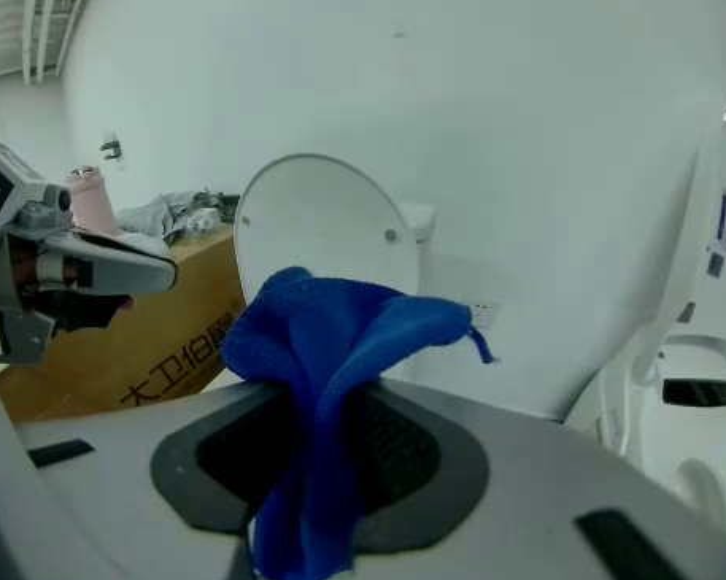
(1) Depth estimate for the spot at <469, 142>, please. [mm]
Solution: Close to 408 mm.
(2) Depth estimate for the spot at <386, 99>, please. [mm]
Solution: Close to 410 mm.
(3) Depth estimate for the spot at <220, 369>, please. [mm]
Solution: Close to 592 mm.
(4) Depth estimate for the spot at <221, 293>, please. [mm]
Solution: Close to 556 mm.
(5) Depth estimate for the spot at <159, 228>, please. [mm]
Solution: Close to 567 mm.
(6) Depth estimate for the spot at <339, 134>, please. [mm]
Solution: Close to 482 mm.
